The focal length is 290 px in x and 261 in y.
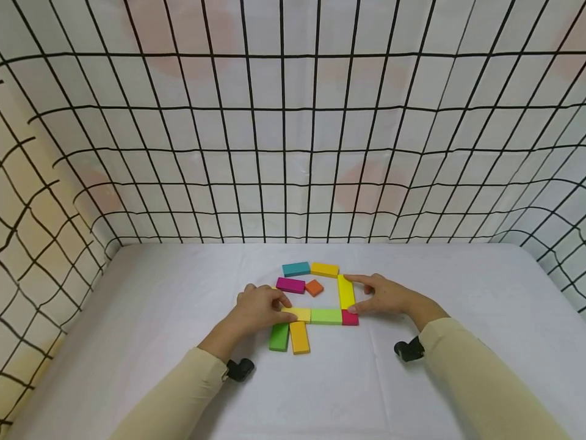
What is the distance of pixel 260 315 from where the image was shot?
1.606ft

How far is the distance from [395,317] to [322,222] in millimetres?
269

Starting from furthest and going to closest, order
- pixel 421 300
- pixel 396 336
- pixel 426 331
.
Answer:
pixel 396 336, pixel 421 300, pixel 426 331

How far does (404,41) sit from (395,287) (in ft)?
1.444

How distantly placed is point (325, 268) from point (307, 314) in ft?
0.420

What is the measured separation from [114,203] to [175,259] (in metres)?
0.190

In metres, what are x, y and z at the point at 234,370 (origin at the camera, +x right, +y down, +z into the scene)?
(-0.092, 0.262, 0.460)

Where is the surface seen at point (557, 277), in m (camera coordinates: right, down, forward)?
(0.585, 0.140, 0.657)

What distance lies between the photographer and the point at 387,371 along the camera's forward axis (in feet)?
1.673

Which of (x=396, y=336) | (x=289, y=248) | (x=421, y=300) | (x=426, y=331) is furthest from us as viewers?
(x=289, y=248)

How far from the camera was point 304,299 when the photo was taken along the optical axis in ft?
1.983

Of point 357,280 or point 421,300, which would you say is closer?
point 421,300

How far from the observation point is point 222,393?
1.544 feet

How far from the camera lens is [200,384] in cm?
40.2

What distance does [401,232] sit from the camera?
0.706m

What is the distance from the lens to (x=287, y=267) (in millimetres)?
672

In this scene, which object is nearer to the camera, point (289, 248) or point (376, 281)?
point (376, 281)

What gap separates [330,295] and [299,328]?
0.345 ft

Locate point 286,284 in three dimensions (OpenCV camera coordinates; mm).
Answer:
(-15, 152, 629)

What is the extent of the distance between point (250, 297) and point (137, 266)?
0.324 metres

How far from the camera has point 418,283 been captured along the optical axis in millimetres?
627

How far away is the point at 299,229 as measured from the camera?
0.700 metres

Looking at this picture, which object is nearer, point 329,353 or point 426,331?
point 426,331
